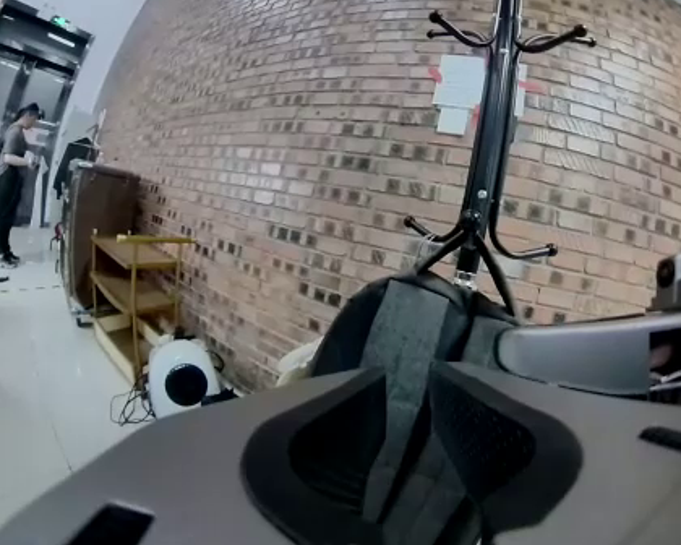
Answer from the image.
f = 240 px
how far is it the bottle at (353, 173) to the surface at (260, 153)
bottle not found
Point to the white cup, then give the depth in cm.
not in frame
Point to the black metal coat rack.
(492, 96)
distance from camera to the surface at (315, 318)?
90.0 cm
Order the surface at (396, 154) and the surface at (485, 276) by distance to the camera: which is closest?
the surface at (485, 276)
